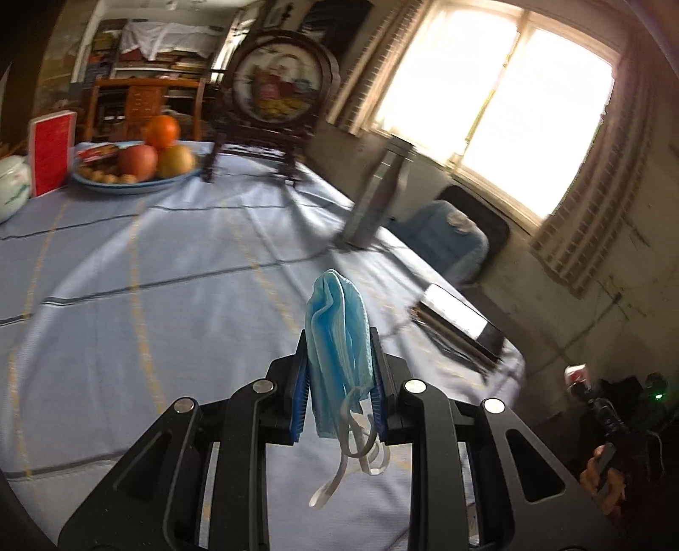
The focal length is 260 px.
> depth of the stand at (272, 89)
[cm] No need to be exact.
about 45 cm
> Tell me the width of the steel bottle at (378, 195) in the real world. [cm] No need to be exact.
about 6 cm
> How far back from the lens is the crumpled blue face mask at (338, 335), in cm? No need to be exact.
about 10 cm
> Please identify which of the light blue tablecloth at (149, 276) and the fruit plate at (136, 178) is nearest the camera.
the light blue tablecloth
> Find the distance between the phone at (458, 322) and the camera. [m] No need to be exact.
about 0.37 m
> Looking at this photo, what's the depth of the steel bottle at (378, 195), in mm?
about 433 mm
